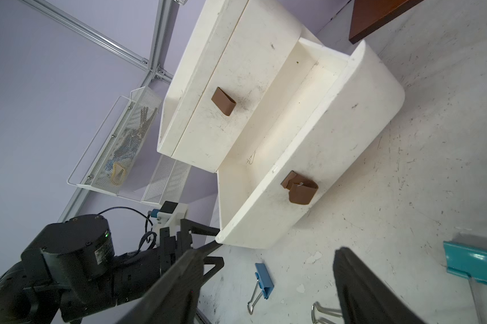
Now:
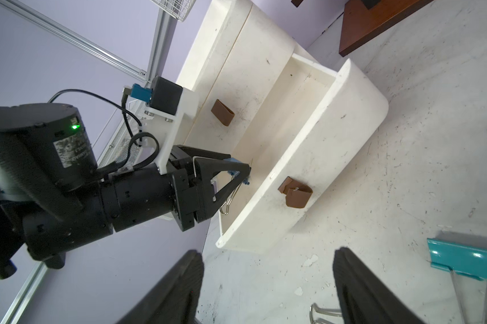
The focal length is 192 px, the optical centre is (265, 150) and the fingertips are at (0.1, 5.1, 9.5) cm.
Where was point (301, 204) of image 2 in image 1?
[305, 200]
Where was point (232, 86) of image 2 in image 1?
[233, 73]
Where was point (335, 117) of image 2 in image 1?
[345, 106]
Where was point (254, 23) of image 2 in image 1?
[257, 3]
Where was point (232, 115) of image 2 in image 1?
[233, 104]
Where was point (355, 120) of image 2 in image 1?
[368, 110]
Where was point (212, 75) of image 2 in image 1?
[212, 61]
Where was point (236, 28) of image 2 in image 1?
[238, 9]
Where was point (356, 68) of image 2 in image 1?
[371, 51]
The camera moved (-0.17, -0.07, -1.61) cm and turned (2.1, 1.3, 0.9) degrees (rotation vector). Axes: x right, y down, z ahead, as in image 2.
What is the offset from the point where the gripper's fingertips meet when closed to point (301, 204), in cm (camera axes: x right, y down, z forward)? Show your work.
Match in image 1: (305, 200)
Lens distortion: small
Corrected for the turn = (305, 200) rotated by (-2.1, -1.3, -0.9) degrees = (302, 207)
Parallax in y = 207 - 204 = 3 px, too small to triangulate
Depth ≈ 22.5 cm
Right of the camera ≈ 4.2 cm
Down from the camera ≈ 5.9 cm
From the fingertips = (right, down, depth) - fingertips = (4.2, 5.9, 22.5) - (0.1, 5.1, 9.5) = (4.1, 0.8, 13.0) cm
Between the fingers? no
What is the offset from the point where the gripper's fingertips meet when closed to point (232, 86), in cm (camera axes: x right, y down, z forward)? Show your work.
Match in image 1: (233, 73)
Lens distortion: small
Corrected for the turn = (233, 73) rotated by (-2.1, -1.3, -0.9) degrees = (228, 81)
Parallax in y = 81 - 86 = -5 px, too small to triangulate
Depth ≈ 28.0 cm
Right of the camera ≈ -4.9 cm
Down from the camera ≈ -8.7 cm
From the fingertips = (right, down, depth) - fingertips = (-4.9, -8.7, 28.0) - (0.1, 5.1, 9.5) = (-5.0, -13.8, 18.5) cm
Between the fingers? no
